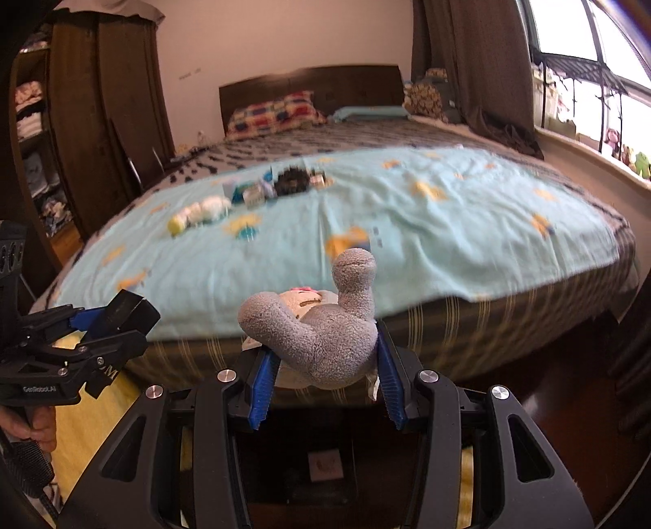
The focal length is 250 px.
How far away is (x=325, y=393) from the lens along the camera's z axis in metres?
0.269

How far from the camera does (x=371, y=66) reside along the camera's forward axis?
151.9cm

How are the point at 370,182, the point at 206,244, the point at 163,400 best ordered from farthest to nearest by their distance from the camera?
the point at 370,182 > the point at 206,244 > the point at 163,400

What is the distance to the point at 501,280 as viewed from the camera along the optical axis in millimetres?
219

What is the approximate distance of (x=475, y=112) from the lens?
3.317 feet

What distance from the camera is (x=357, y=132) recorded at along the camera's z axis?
3.487 feet

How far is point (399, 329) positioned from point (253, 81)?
2121mm

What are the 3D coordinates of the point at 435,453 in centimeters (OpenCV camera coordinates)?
(2.7, 4.5, 4.4)

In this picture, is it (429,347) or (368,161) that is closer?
(429,347)

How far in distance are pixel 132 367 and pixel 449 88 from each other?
201.9 cm

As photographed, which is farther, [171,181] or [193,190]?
[171,181]

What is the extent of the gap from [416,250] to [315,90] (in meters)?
1.956

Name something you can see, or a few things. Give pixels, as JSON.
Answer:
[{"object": "window", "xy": [590, 81]}]

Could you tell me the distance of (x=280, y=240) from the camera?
11.25 inches

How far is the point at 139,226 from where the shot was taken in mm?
447

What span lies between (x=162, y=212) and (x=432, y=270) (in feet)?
1.879

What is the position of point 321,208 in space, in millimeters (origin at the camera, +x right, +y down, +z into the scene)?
(-4, -82, 337)

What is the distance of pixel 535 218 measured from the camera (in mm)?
260
